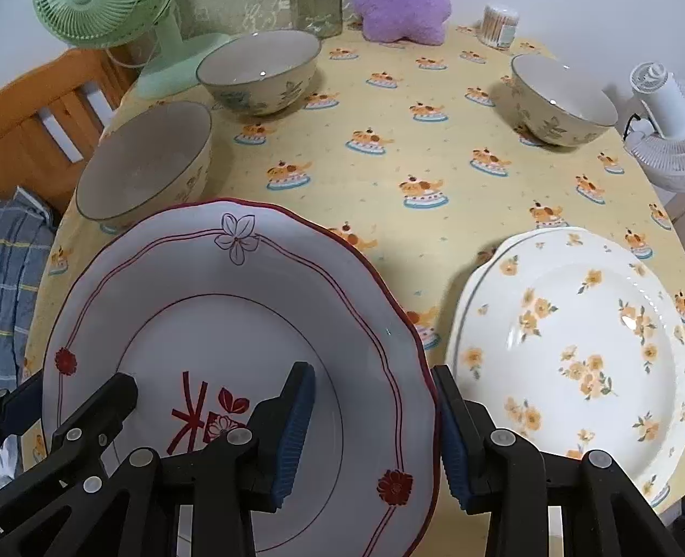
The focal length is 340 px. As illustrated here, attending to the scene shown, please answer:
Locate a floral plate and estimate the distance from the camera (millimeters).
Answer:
[579, 340], 187 millimeters

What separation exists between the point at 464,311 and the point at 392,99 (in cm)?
25.9

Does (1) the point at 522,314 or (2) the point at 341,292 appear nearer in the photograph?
(2) the point at 341,292

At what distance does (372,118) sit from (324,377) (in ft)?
0.907

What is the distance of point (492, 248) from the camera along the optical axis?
0.240 metres

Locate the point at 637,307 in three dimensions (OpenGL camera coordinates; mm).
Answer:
(217, -20, -177)

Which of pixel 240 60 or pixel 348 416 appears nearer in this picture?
pixel 348 416

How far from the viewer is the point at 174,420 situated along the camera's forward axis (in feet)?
0.407

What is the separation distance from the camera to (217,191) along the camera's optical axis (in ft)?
0.911

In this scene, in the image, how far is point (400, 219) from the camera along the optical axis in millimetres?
255

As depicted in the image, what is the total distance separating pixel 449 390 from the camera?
96 millimetres

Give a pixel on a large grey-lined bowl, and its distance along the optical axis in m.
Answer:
[144,160], 0.249 m

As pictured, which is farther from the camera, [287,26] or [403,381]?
[287,26]

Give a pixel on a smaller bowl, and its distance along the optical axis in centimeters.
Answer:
(563, 101), 28.1 centimeters

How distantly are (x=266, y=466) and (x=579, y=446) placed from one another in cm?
20.3

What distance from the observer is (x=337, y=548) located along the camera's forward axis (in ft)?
0.298

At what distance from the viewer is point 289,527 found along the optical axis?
10.5 cm

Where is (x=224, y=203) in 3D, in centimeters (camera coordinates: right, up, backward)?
(-4.7, 2.9, -12.5)

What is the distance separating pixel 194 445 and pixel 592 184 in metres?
0.396

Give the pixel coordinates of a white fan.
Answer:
[683, 133]

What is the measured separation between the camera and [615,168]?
283 millimetres
